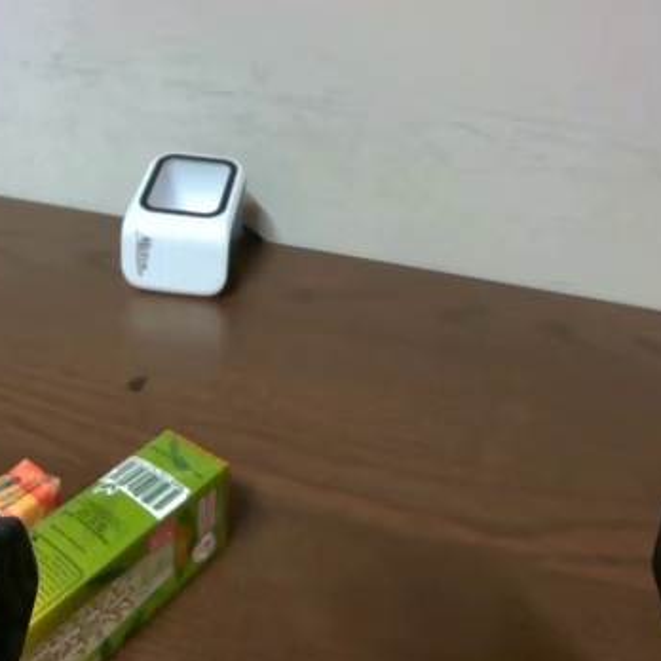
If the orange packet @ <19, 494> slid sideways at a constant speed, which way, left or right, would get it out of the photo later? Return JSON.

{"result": "right"}

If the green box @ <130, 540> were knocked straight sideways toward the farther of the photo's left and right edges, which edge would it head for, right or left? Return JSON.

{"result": "right"}

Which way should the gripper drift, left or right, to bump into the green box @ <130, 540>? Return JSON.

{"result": "left"}

